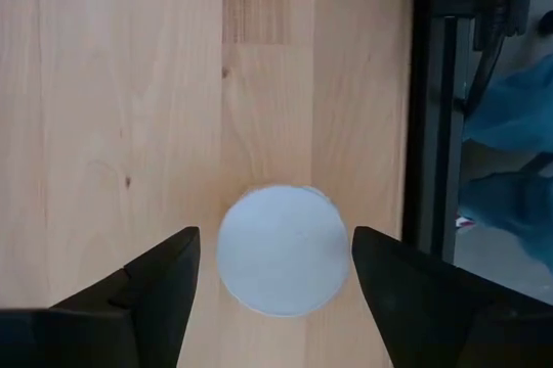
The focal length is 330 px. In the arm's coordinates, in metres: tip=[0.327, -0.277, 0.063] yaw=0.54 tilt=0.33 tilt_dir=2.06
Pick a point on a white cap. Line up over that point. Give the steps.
White cap: at (283, 268)
Going straight down, the gripper lands at: (275, 244)
Offset right in the image ≈ 0.003 m
Offset up in the image ≈ -0.007 m
Image right, in the arm's axes = (cos(yaw), sin(yaw)) = (cos(0.54), sin(0.54)) = (0.858, 0.514)
Image up, in the arm's axes = (-sin(yaw), cos(yaw)) = (-0.514, 0.858)
Move = offset right · image right + offset up · image up = 0.003 · (0.858, 0.514) + (-0.007) · (-0.514, 0.858) = (0.006, -0.004) m
New position = tip + move = (0.327, -0.277) + (0.006, -0.004) = (0.333, -0.281) m
Length of the move = √(0.006² + (-0.004)²) = 0.007 m
Lined up already (within 0.02 m)? 0.007 < 0.02, so yes
